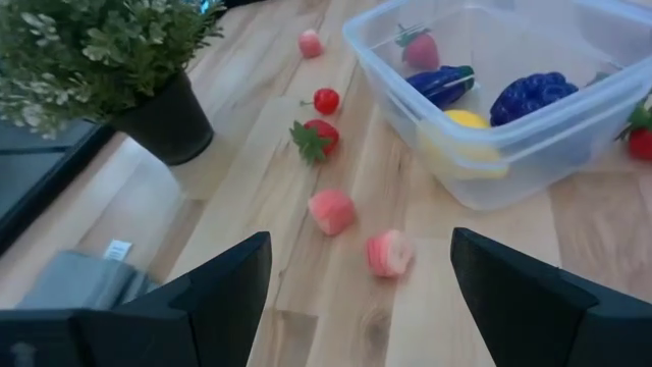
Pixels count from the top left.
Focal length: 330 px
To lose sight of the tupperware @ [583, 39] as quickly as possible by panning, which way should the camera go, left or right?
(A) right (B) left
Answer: B
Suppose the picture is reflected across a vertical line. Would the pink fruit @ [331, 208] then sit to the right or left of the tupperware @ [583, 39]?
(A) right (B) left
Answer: A
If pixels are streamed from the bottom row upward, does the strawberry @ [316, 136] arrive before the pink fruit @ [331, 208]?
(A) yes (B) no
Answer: B
